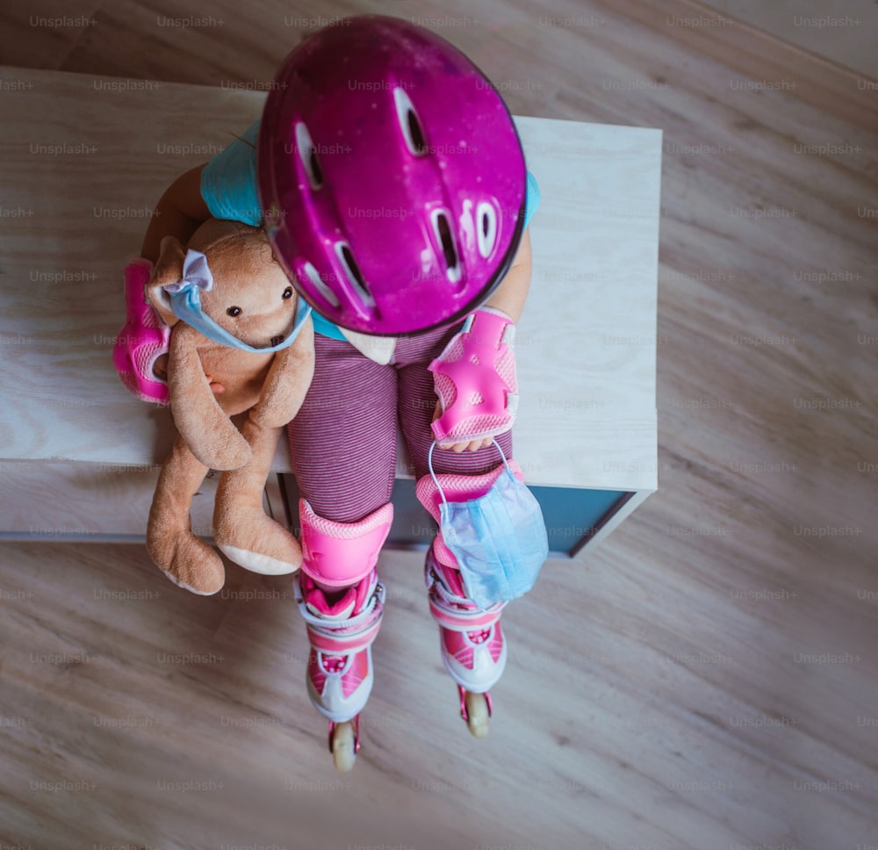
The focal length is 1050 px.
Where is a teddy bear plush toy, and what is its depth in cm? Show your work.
Location: (219, 387)
Opposite edges: (214, 593), (233, 221)
Apparent size = √((233 - 214)² + (593 - 221)²) = 372 px
True size ≈ 33.9 cm
Distance = focal length × true size / apparent size = 1050 × 33.9 / 372 = 95.7 cm
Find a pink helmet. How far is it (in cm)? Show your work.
Location: (389, 176)
Opposite edges: (352, 18), (426, 328)
Apparent size = √((426 - 352)² + (328 - 18)²) = 319 px
True size ≈ 24.4 cm
Distance = focal length × true size / apparent size = 1050 × 24.4 / 319 = 80.3 cm
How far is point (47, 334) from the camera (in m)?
1.09
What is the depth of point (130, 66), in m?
1.45
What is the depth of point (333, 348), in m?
1.03
